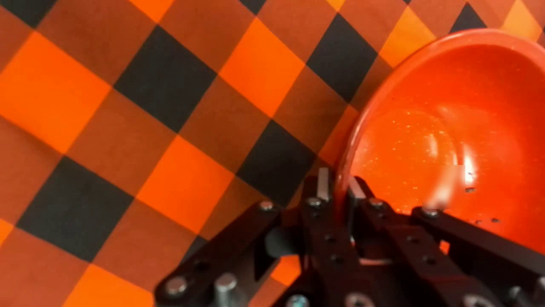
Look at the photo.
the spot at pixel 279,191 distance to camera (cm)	19
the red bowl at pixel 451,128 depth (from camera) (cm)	21
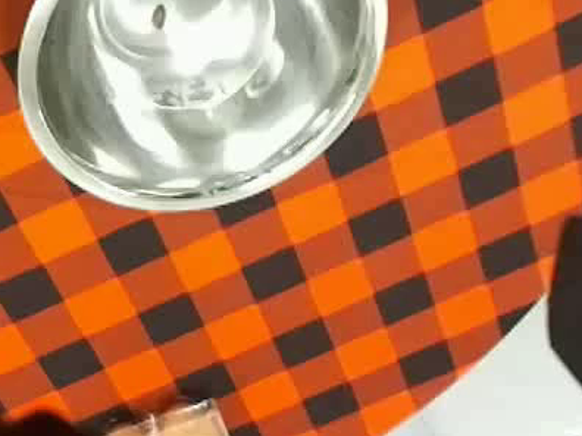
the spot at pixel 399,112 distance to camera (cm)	73
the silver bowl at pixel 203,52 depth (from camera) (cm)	64
